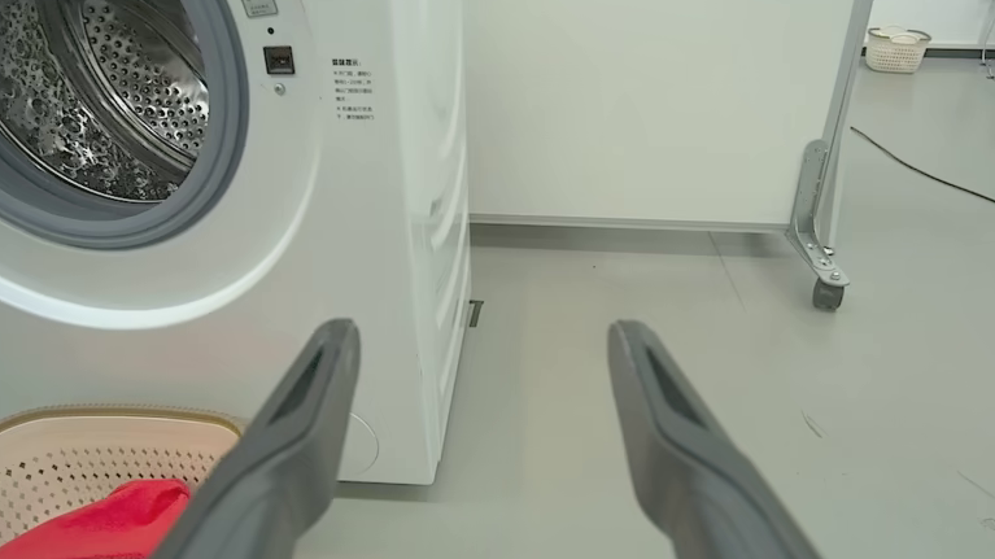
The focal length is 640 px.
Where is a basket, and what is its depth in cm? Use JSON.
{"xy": [51, 458], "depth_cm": 63.0}
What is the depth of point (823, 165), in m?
1.059
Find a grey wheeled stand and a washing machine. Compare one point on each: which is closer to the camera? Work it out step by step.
Grey wheeled stand: pixel (812, 175), depth ≈ 107.2 cm
Washing machine: pixel (46, 49), depth ≈ 79.9 cm
Depths: 79.9 < 107.2
Closer to the camera: washing machine
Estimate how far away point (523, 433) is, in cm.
78.3
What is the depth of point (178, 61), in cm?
83.7
